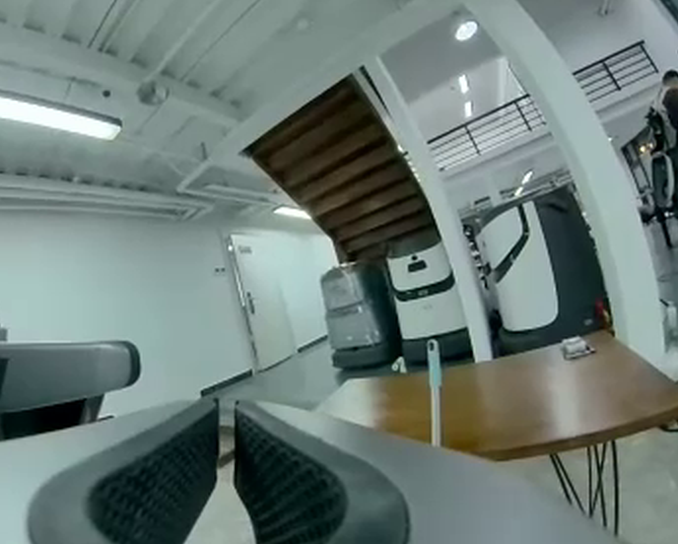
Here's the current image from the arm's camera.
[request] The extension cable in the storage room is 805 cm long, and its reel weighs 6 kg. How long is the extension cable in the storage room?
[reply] The extension cable is 805 cm long.
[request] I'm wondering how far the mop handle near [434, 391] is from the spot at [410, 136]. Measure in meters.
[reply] about 1.76m
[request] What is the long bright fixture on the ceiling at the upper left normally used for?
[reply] Lighting the room
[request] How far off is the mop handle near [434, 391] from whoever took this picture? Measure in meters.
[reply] about 0.64m
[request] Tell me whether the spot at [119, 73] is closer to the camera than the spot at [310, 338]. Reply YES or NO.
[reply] YES
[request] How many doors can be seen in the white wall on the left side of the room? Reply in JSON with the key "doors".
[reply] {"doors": 1}
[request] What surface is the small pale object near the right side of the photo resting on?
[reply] A brown wooden tabletop
